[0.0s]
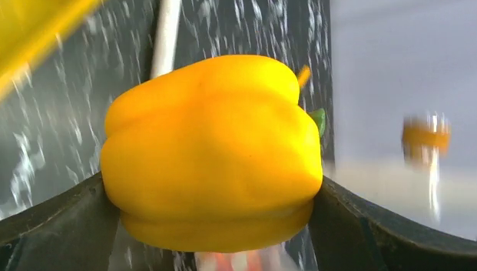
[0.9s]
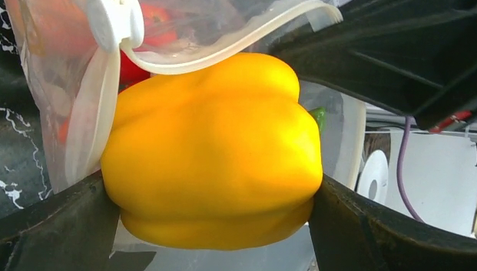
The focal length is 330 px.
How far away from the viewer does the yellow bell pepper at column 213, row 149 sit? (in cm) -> about 10.6 centimeters
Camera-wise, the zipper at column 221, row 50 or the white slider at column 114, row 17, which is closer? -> the white slider
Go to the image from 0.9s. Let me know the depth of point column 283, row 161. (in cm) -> about 10.6 centimeters
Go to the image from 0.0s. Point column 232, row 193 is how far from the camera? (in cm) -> about 10.3 centimeters
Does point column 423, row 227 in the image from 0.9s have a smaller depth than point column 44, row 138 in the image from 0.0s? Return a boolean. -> true
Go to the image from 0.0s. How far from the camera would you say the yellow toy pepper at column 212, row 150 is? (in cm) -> about 10.2 centimeters
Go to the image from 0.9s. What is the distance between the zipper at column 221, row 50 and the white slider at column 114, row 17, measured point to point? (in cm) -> about 3.9 centimeters
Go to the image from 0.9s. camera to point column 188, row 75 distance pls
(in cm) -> about 12.3 centimeters
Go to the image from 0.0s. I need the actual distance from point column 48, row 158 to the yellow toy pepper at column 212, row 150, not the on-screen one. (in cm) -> about 30.5 centimeters
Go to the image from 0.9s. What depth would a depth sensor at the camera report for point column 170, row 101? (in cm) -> about 11.9 centimeters
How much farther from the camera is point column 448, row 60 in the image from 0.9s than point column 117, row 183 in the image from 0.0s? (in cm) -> 4.7 centimeters
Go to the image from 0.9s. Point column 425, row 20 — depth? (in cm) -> about 13.5 centimeters
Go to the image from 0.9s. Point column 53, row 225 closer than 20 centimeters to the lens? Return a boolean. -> true
